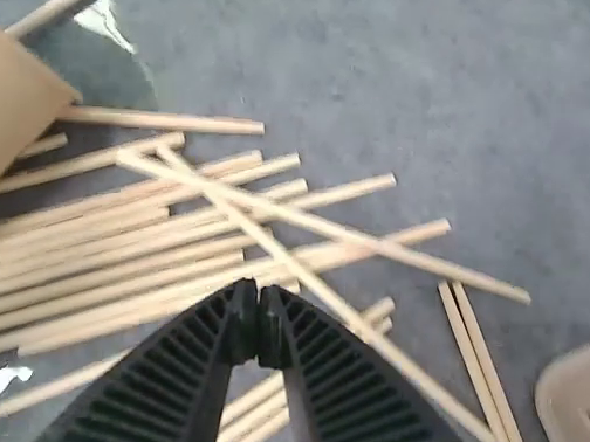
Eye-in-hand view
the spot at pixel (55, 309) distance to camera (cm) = 23
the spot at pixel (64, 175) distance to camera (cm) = 24
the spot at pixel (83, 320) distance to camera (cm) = 23
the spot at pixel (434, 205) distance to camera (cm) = 26
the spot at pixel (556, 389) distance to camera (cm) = 23
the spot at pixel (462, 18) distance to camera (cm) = 27
